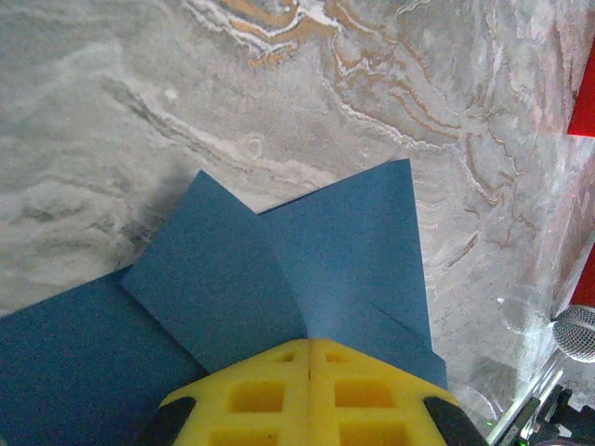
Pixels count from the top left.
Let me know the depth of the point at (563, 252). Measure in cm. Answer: 30.4 centimeters
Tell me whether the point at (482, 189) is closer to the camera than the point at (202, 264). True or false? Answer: false
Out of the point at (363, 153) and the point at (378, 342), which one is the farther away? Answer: the point at (378, 342)
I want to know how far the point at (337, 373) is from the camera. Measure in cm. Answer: 7.2 centimeters
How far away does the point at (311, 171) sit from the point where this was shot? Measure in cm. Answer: 7.7 centimeters
